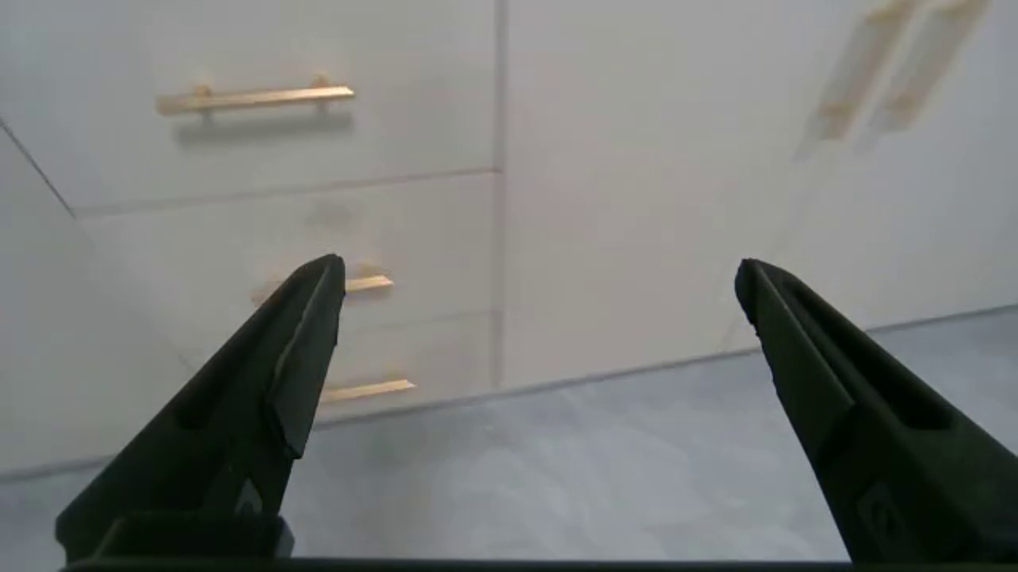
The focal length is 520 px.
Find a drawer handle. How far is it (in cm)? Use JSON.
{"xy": [202, 102], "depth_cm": 44.6}
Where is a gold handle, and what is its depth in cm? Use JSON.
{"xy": [875, 37], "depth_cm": 56.5}
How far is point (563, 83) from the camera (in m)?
0.526
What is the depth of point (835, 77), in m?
0.596
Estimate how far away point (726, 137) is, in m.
0.632
